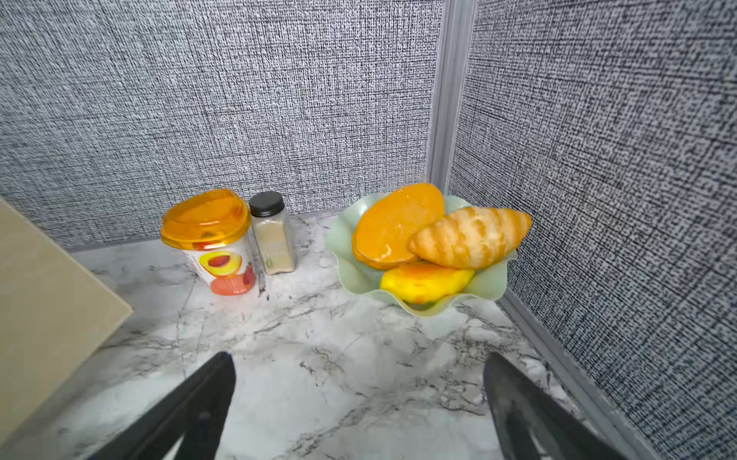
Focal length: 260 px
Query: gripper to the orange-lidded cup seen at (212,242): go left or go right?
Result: The answer is left.
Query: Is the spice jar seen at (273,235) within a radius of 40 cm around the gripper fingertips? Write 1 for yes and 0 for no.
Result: 1
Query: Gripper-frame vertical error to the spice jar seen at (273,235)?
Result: The up/down offset of the spice jar seen at (273,235) from the tool axis, in the tool frame, is 7.8 cm down.
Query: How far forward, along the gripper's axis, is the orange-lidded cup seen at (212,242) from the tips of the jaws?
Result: Approx. 18.2 cm.
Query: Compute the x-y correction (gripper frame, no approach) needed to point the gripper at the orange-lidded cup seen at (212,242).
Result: It's 16.5 cm left and 5.7 cm down in the gripper's frame.
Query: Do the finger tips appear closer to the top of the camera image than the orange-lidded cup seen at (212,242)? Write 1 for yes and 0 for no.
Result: 0.
